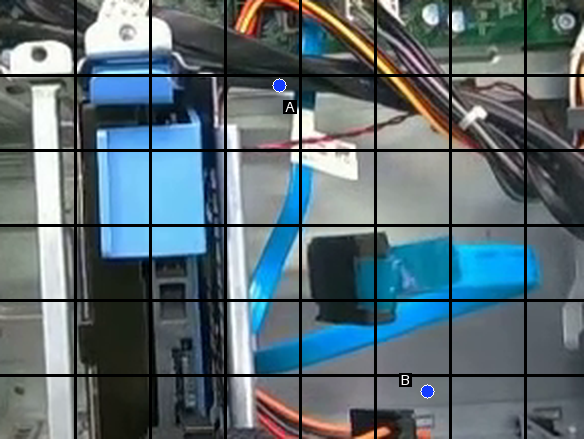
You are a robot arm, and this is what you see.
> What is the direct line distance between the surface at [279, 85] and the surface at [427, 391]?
15.0cm.
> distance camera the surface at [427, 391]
33.9cm.
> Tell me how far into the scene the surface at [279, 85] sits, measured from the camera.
25.4cm.
